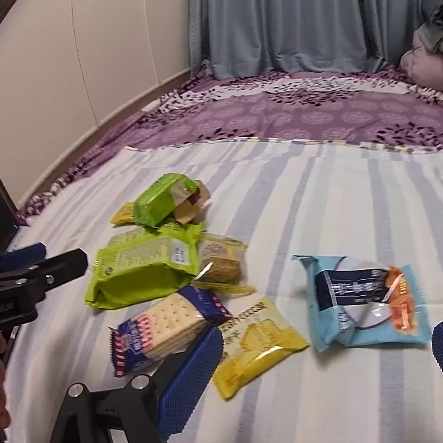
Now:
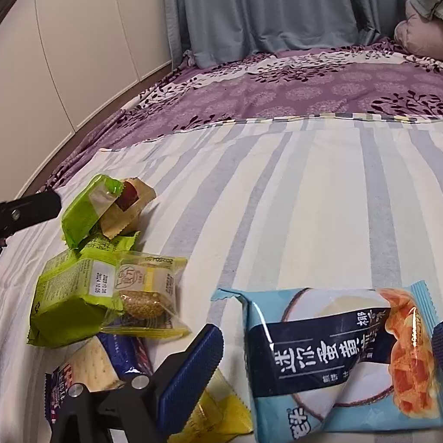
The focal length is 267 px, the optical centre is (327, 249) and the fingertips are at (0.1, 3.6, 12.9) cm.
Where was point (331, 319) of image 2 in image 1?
[359, 272]
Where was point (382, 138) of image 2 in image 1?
[384, 168]
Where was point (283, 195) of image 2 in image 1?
[315, 206]
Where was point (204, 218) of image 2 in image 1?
[256, 217]
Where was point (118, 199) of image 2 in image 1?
[191, 195]
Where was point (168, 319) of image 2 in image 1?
[240, 280]
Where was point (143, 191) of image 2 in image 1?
[204, 192]
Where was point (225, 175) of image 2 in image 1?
[267, 187]
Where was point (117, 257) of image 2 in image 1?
[190, 238]
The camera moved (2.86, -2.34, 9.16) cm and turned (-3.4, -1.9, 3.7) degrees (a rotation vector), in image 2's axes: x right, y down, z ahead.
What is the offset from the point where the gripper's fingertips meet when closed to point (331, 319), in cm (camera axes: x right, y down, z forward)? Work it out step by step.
Match in image 1: (359, 272)
Lens distortion: small
Without the rotation = (359, 272) rotated by (3.4, 1.9, -3.7) degrees = (369, 254)
Shift in y = 254 - 319 = -65 px
Pixels from centre = 254 - 249 = 5 px
Depth = (focal length * move down - pixels from centre * move ahead) / shift = (267 * (-2.34) - 5 * 9.16) / (-65) = (-624.78 - 45.8) / (-65) = -670.58 / (-65) = 10.3 cm
Right of the camera = (x - centre x) * depth / focal length = (331 - 327) * 10.3 / 267 = 0.2 cm
Down from the camera = (y - centre y) * depth / focal length = (319 - 249) * 10.3 / 267 = 2.7 cm
From the fingertips = (right, down, depth) - fingertips = (0.2, 2.7, 10.3) - (0.1, 3.6, 12.9) = (0.1, -0.9, -2.6) cm
Between the fingers? maybe
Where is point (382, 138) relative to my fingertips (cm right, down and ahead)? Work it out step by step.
Match in image 1: (384, 168)
Lens distortion: too large to triangulate
Estimated depth: about 28.9 cm
Right of the camera: about 6.4 cm
Down from the camera: about -13.0 cm
From the fingertips = (right, down, depth) - fingertips = (6.4, -13.0, 28.9) - (0.1, 3.6, 12.9) = (6.3, -16.6, 16.0) cm
Between the fingers? no
